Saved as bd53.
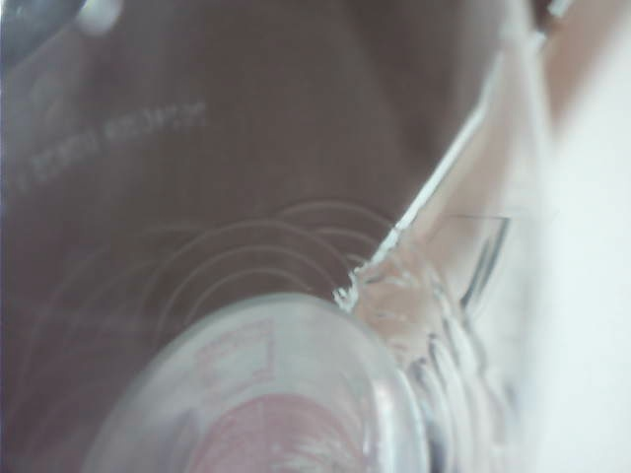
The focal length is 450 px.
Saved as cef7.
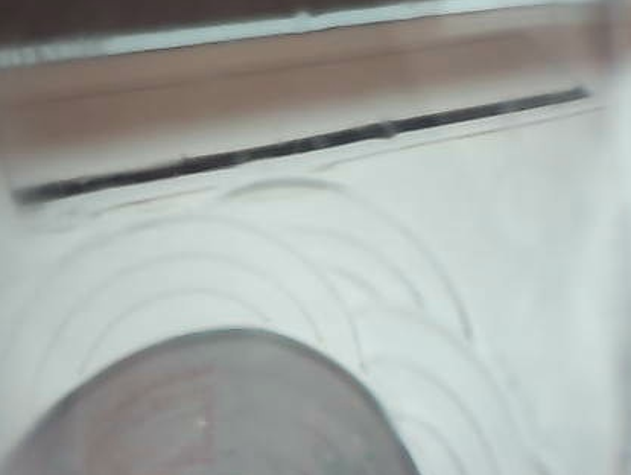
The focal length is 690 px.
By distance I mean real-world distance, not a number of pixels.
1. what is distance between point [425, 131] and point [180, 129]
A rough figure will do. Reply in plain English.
The straight-line distance between point [425, 131] and point [180, 129] is 0.14 m.
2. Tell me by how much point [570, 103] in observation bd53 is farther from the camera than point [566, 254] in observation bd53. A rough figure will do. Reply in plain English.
Subtracting the depth of point [566, 254] in observation bd53 from that of point [570, 103] in observation bd53 gives 0.12 m.
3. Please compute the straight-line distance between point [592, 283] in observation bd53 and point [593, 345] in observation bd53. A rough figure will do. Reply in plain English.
The distance separating point [592, 283] in observation bd53 and point [593, 345] in observation bd53 is roughly 0.05 m.
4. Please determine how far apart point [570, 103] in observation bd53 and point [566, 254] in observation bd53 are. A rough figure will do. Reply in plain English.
The distance separating point [570, 103] in observation bd53 and point [566, 254] in observation bd53 is roughly 0.20 m.
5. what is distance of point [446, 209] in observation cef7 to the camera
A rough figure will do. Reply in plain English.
The z-distance from the camera to point [446, 209] in observation cef7 is 0.35 m.
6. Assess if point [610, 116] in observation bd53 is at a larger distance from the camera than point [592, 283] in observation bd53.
Yes.
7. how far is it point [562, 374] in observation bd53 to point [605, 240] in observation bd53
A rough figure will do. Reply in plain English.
The segment joining point [562, 374] in observation bd53 and point [605, 240] in observation bd53 has a length of 0.10 m.
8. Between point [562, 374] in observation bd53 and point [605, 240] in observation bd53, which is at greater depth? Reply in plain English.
Of the two, point [562, 374] in observation bd53 and point [605, 240] in observation bd53, the farther is point [605, 240] in observation bd53.
